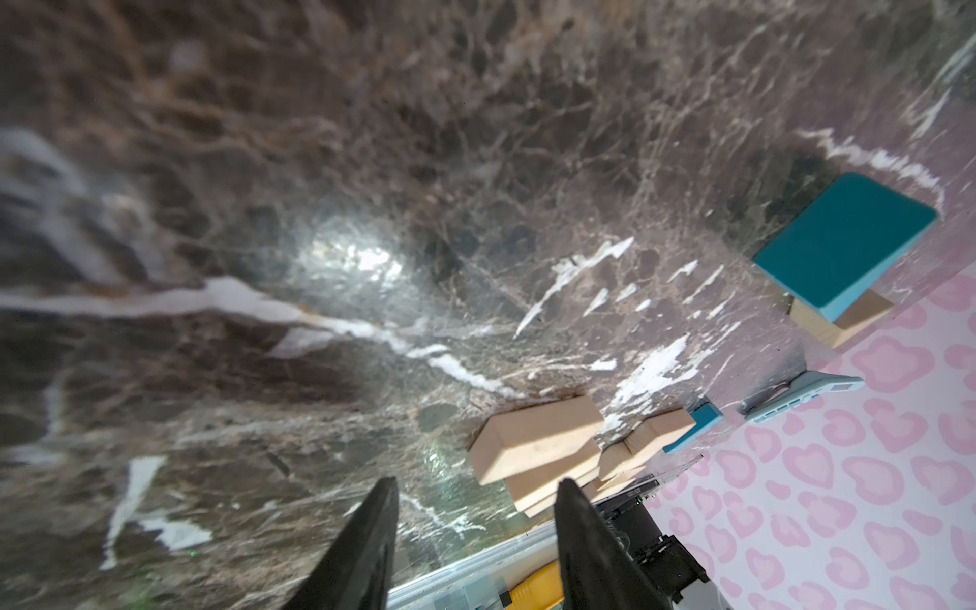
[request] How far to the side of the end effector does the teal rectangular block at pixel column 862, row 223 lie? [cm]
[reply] 13.7 to the right
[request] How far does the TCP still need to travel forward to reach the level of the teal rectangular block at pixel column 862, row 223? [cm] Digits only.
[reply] 5.8
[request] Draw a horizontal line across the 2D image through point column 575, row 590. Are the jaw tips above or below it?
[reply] above
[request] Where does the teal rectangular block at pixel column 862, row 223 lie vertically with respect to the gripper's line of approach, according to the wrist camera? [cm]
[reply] 5.8 up
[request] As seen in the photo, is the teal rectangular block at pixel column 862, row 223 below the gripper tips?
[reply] no
